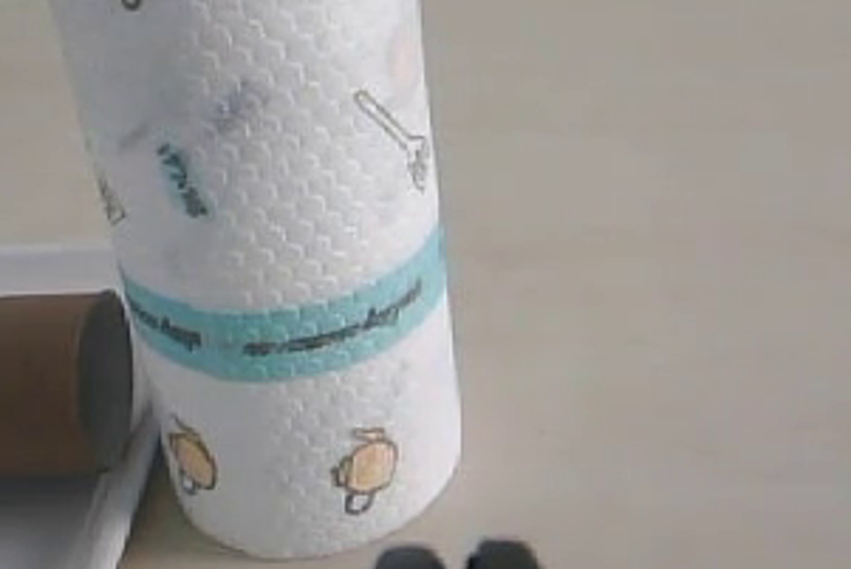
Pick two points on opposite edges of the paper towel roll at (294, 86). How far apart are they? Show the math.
Actual size ≈ 7.6 cm
Edge pixels: (80, 109), (423, 73)
Size in pixels = √((423 − 80)² + (109 − 73)²) = 345 px
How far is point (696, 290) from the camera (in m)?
0.443
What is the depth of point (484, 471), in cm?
38.3
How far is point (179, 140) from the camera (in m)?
0.297
